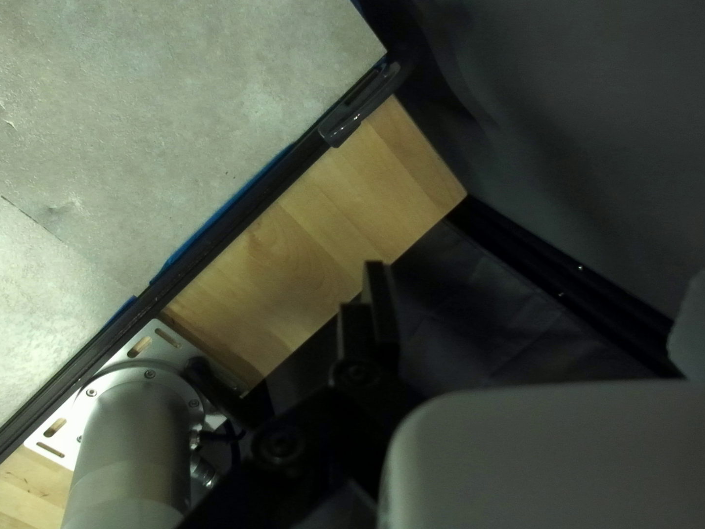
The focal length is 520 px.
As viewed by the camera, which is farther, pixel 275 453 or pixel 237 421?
pixel 237 421

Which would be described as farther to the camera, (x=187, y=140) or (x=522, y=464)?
(x=187, y=140)

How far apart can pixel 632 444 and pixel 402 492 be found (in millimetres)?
33

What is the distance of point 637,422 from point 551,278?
59.4 centimetres

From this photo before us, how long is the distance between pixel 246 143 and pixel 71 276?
19.1 centimetres

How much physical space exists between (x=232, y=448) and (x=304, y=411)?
45.6 cm

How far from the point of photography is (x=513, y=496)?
0.223 feet

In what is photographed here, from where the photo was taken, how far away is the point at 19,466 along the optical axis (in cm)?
49.8

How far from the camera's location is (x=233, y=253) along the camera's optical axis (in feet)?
1.561

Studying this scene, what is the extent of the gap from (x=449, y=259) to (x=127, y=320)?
48.4 centimetres

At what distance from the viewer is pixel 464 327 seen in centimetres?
69.1

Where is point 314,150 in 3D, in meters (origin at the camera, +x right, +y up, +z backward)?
(-0.033, 0.096, -0.440)

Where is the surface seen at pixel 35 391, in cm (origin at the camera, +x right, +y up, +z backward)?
(-29.9, -11.9, -47.0)

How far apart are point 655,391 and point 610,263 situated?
52.9 centimetres

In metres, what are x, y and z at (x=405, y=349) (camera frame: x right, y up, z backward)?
(0.073, -0.120, -0.747)

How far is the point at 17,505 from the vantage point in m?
0.514

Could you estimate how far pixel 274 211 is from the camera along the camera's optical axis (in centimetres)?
47.1

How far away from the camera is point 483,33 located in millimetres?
450

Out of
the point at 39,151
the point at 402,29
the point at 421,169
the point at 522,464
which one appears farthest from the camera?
the point at 421,169

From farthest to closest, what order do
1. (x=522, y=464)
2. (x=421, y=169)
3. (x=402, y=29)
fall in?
1. (x=421, y=169)
2. (x=402, y=29)
3. (x=522, y=464)

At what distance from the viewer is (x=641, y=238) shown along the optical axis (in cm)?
47.3

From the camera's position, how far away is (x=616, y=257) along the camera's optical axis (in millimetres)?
541

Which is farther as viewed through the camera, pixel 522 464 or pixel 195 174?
pixel 195 174
